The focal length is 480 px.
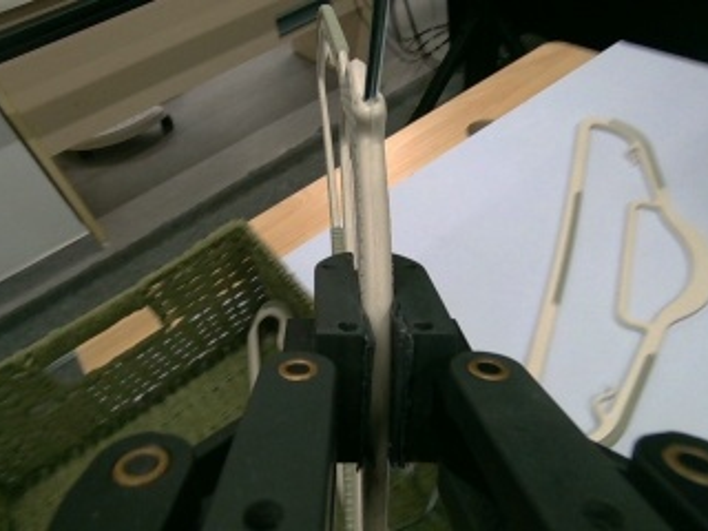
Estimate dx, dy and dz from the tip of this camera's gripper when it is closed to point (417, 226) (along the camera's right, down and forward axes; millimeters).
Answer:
(63, -47, 387)

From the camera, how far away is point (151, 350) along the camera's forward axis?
36.6 centimetres

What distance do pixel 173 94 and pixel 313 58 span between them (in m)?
0.845

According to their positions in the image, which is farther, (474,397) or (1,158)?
(1,158)

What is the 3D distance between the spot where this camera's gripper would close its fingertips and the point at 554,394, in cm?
30.9

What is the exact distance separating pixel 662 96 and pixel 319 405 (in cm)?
68.4

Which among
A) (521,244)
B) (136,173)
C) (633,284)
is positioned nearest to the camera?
(633,284)

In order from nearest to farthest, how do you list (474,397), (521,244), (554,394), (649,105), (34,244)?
1. (474,397)
2. (554,394)
3. (521,244)
4. (649,105)
5. (34,244)

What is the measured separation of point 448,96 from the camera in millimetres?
1780

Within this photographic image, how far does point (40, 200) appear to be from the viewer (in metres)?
1.249

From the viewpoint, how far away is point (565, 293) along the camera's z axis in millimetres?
429

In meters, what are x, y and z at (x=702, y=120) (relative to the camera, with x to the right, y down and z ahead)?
(0.384, -0.160, 0.557)

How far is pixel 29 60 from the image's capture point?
3.622ft

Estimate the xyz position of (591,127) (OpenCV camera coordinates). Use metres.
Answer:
(0.273, -0.160, 0.573)

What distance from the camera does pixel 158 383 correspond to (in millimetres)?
392

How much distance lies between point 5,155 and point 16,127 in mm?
78

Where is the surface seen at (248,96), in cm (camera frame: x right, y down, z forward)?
(-43.0, -69.1, 192.8)

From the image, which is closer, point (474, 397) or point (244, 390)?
point (474, 397)

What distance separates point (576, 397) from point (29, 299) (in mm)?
1490

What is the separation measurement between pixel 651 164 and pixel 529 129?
133 mm

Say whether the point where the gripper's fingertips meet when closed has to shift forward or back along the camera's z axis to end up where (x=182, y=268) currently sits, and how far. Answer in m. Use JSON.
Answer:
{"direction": "forward", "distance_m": 0.230}

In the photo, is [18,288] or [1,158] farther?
[18,288]

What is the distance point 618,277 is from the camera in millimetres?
433

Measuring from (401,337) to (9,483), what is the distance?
0.410 meters

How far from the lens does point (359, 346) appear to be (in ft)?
0.263

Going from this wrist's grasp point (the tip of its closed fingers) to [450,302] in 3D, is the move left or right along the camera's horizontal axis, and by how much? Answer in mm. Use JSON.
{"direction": "right", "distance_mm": 84}

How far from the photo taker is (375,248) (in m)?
0.089
